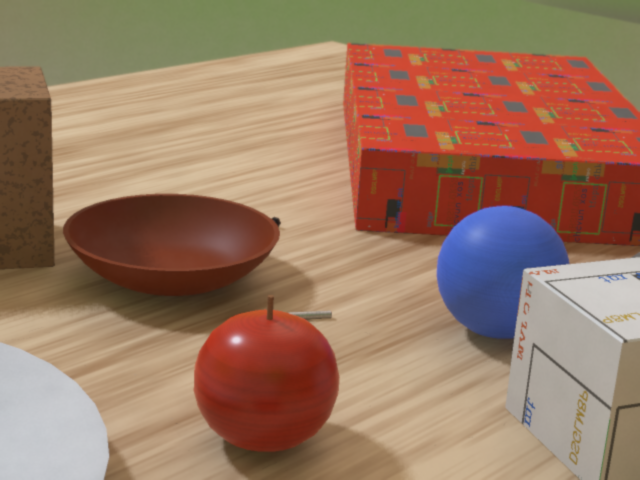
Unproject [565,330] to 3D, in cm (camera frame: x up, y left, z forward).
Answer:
(-3.7, -10.0, 49.2)

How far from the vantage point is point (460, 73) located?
0.929 meters

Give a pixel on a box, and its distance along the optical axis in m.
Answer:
[489, 142], 0.755 m

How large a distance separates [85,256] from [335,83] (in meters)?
0.525

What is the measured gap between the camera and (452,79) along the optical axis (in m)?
0.909

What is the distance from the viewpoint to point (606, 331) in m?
0.465

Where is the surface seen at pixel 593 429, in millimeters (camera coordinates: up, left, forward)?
(-75, -109, 479)

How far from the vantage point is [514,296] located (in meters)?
0.576

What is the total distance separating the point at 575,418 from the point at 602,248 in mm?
271

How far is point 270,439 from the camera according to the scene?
0.476 metres

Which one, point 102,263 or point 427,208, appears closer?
point 102,263

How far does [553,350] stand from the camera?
19.75 inches

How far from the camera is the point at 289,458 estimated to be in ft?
1.618

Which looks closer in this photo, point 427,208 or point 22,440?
point 22,440

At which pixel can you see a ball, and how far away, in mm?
(494,266), 576 mm

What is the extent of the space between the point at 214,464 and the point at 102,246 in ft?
0.711

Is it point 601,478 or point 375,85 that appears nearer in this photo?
point 601,478

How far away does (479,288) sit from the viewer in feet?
1.899

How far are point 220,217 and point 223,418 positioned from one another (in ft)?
0.781
